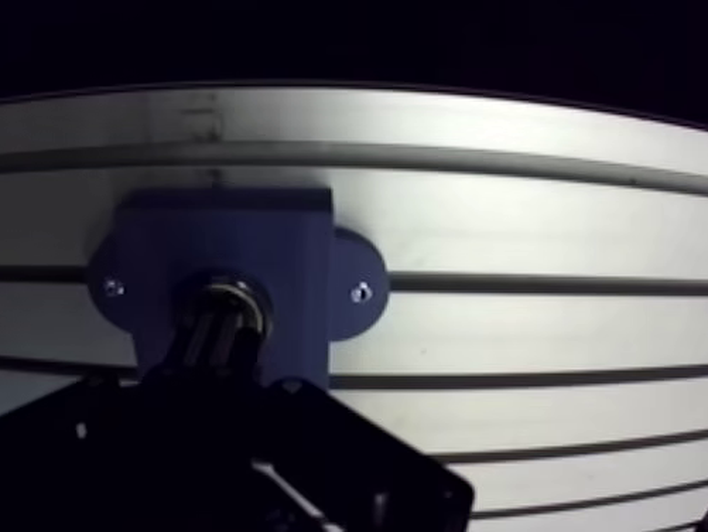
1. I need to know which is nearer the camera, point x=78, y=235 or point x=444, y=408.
Pretty sure it's point x=78, y=235.
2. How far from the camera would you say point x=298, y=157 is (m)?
Roughly 0.193 m.
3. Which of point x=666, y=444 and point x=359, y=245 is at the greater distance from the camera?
point x=666, y=444
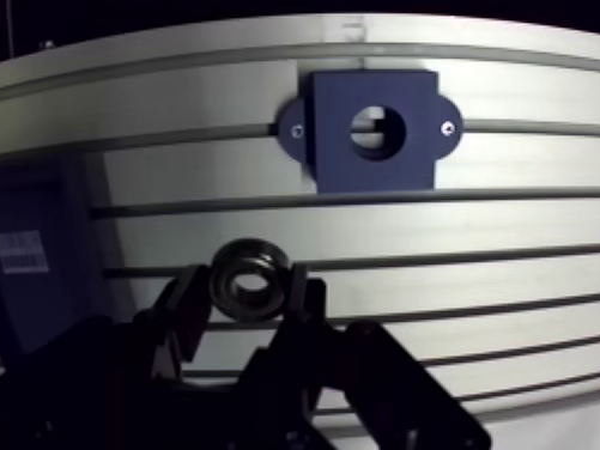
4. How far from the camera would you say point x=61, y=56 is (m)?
Roughly 0.271 m.
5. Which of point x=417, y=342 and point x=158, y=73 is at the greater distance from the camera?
point x=417, y=342
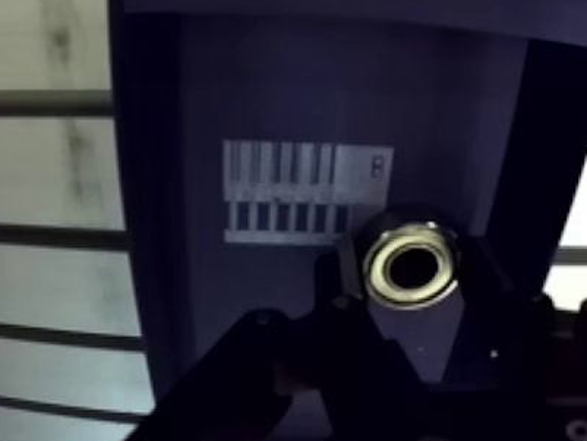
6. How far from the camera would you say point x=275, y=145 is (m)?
Roughly 0.163 m.
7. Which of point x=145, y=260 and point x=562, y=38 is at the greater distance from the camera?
point x=145, y=260
